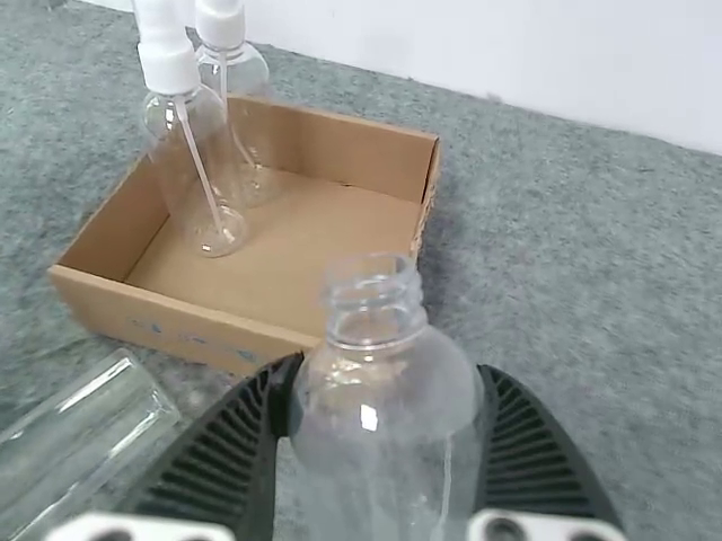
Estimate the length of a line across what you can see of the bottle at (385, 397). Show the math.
True size ≈ 4.2 cm
Edge pixels: (292, 397), (483, 397)
Size in the image = 483 - 292 = 191 px
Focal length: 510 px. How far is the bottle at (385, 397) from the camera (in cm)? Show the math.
Depth = focal length × true size / size in the image = 510 × 4.2 / 191 = 11.2 cm
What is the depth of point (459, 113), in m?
0.417
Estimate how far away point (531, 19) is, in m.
0.383
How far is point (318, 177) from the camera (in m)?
0.352
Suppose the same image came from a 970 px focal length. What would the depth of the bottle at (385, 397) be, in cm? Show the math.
Depth = focal length × true size / size in the image = 970 × 4.2 / 191 = 21.3 cm
